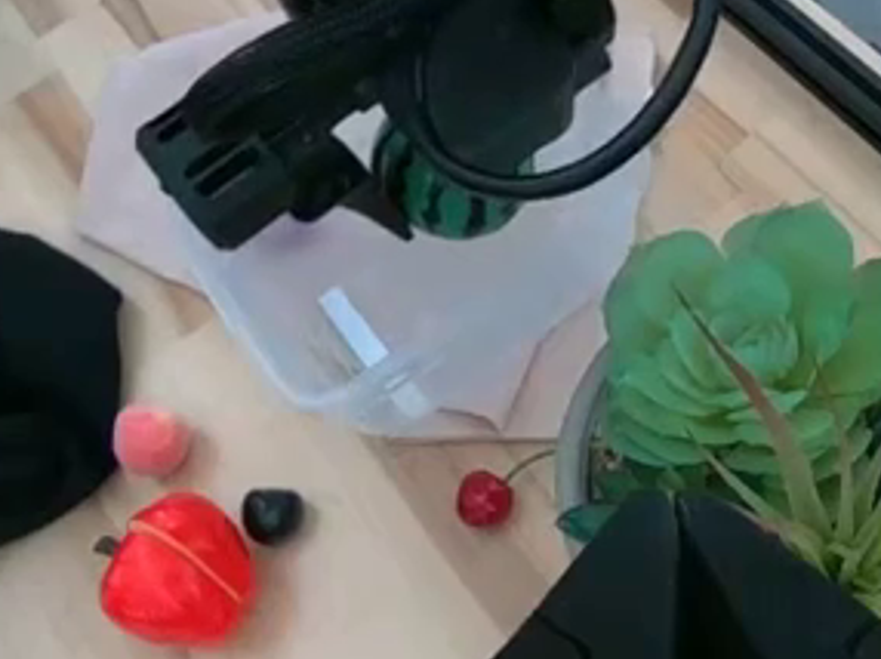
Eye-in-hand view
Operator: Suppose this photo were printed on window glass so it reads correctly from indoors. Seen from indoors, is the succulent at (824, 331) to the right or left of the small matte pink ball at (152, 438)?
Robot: right
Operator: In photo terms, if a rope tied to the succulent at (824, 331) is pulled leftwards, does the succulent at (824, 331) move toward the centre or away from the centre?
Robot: toward the centre
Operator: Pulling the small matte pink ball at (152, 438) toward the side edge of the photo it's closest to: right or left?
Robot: left
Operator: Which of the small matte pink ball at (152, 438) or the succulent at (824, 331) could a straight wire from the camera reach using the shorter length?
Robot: the succulent
